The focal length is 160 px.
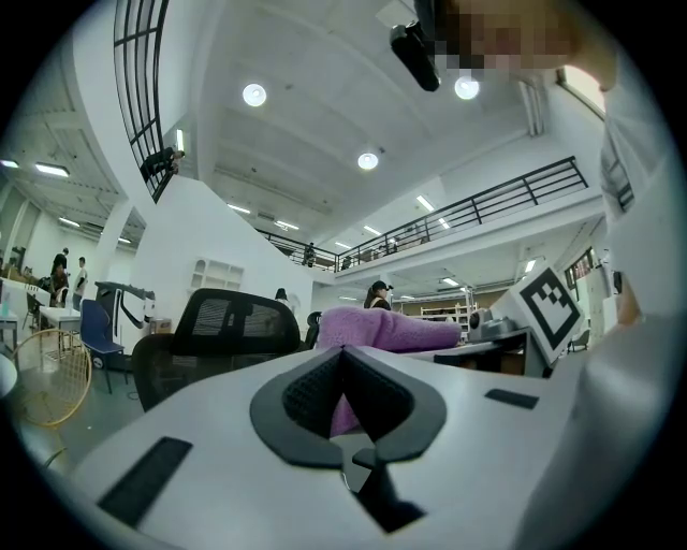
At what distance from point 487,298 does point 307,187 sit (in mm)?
8719

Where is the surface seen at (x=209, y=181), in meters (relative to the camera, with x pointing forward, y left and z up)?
(4.566, 4.844, 3.256)

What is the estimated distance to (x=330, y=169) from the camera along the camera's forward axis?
482.0 cm

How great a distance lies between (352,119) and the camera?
3.274 meters

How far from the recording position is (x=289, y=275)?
3520 mm

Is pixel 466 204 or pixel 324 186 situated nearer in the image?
pixel 466 204

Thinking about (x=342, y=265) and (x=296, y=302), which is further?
(x=342, y=265)

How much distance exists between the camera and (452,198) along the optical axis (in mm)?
3469

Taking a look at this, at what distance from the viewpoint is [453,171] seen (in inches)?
131.42

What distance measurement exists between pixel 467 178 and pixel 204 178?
25.613ft

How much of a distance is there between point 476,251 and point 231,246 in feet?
15.543

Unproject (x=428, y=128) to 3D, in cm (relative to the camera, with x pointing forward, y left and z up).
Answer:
(300.0, -222.9, 355.4)

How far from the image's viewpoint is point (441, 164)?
3445 millimetres

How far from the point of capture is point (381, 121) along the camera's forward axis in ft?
10.450

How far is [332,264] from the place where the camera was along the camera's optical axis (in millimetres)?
6483

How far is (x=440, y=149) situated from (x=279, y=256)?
4.896m

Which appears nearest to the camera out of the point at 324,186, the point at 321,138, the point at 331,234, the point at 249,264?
the point at 249,264

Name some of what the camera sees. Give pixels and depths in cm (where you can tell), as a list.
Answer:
- cloth (376, 327)
- chair (231, 322): 34.4 cm
